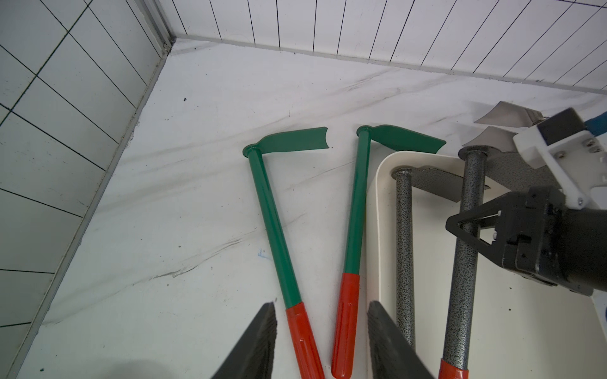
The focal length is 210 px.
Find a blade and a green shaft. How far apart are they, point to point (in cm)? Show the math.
Blade: pixel (399, 138), depth ~ 35.6 cm
Green shaft: pixel (289, 288), depth ~ 26.9 cm
Offset across the image ~ 26.3 cm
Depth offset = 35.6 - 26.9 = 8.7 cm
Distance = sqrt(offset across the image**2 + depth offset**2) = sqrt(26.3**2 + 8.7**2) = 27.7 cm
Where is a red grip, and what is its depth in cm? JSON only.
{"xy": [342, 362], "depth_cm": 24.6}
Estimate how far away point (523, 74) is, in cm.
50.8
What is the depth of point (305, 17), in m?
0.43
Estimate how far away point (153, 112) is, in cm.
37.2
